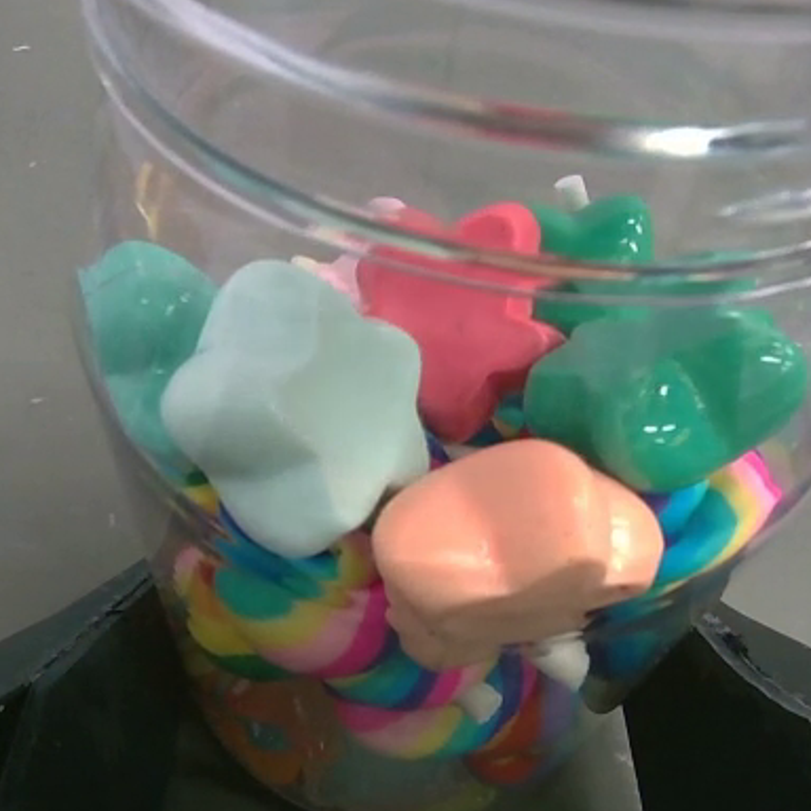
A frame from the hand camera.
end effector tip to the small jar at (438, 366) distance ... 3.4 in.
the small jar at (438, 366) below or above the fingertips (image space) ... Above.
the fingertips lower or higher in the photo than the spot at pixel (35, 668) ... Higher.
